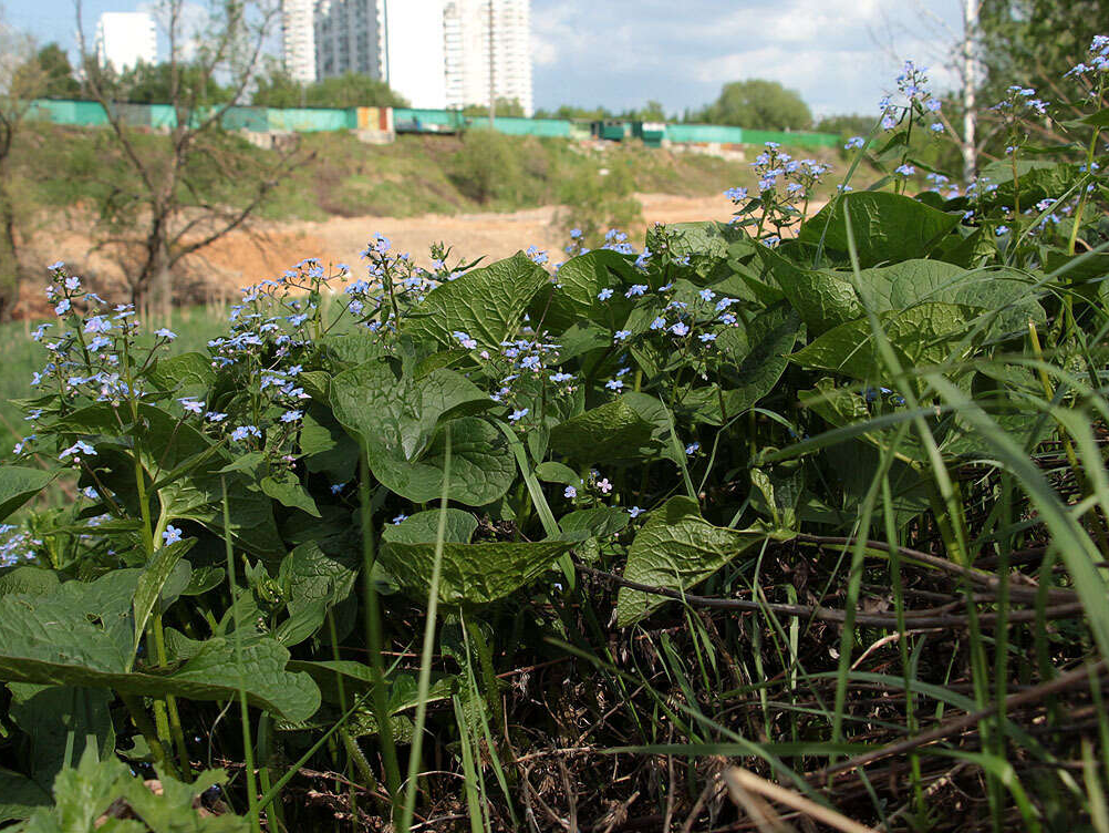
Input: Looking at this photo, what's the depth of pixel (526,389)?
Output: I'd say 60.1 centimeters.
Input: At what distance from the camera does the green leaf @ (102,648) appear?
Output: 57.0 centimeters or so.
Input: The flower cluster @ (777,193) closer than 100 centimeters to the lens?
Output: yes
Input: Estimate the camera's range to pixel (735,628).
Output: About 58.8 centimeters.
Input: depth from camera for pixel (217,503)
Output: It's 59.6 centimeters away.
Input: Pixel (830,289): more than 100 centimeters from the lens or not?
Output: no
